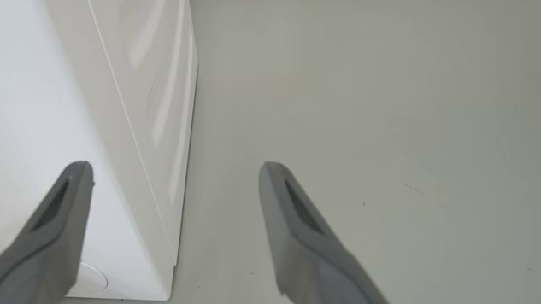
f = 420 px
the spot at column 379, row 90 distance to camera - 68 cm.
range to the spot at column 348, row 31 - 79 cm.
camera-to-spot at column 128, row 192 distance - 29 cm.
the spot at column 473, row 170 depth estimate - 58 cm.
the spot at column 473, row 234 camera depth - 52 cm.
closer: the spot at column 363, row 4 or the spot at column 26, row 104 - The spot at column 26, row 104.
